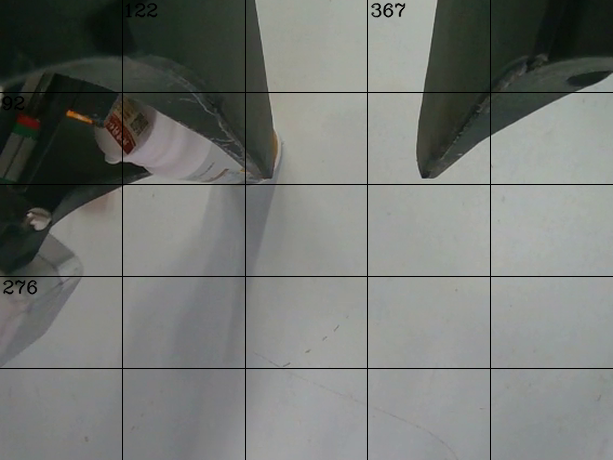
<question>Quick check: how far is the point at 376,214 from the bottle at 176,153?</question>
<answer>Close to 119mm.</answer>
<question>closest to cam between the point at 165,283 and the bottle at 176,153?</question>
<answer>The bottle at 176,153 is closer to the camera.</answer>
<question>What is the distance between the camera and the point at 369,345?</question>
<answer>Approximately 284mm.</answer>
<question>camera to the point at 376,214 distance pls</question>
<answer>Estimated at 279mm.</answer>
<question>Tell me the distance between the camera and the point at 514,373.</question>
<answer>Looks like 245mm.</answer>
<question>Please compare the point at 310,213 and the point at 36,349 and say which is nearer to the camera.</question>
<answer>The point at 310,213 is nearer the lens.</answer>
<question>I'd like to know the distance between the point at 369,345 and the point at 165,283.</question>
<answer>About 165mm apart.</answer>
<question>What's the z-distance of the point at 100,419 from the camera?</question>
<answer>Approximately 397mm.</answer>
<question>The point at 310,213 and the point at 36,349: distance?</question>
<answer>The distance is about 301mm.</answer>
